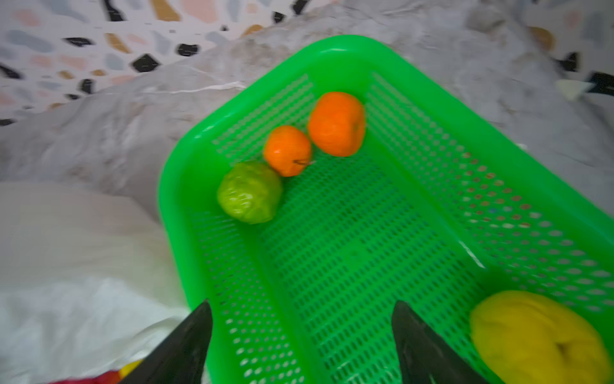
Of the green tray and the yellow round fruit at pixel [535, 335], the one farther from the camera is the green tray.
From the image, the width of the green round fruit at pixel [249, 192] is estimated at 0.066 m.
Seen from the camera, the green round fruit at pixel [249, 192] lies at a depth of 0.226 m.
